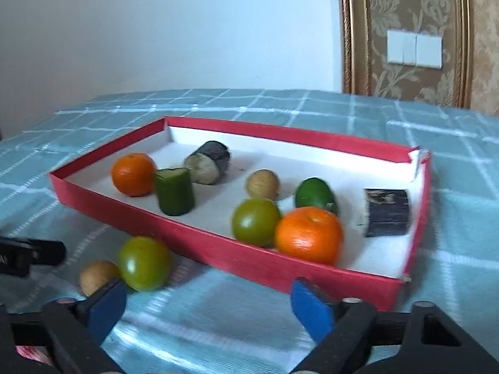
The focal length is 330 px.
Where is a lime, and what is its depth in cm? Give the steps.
Location: (315, 194)
Edge pixels: (295, 190), (335, 198)
Apparent span = sqrt((335 - 295)**2 + (198 - 190)**2) = 41 px
True span ~ 3.1 cm
Distance from the camera = focal length * true span / apparent span = 330 * 3.1 / 41 = 25.0 cm
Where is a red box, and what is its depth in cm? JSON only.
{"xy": [212, 252], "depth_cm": 20.4}
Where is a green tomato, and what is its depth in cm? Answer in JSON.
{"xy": [255, 220], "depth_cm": 21.5}
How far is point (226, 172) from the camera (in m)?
0.335
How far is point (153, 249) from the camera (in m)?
0.199
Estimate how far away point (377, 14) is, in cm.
67.1
